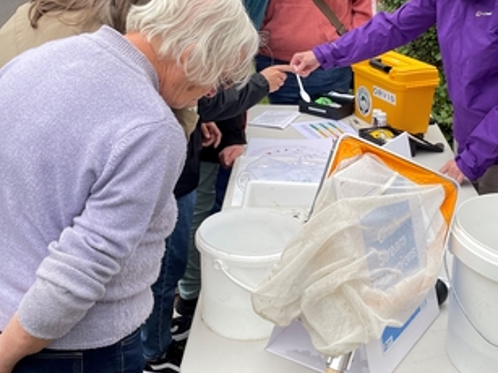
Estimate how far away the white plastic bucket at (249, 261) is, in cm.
153.1
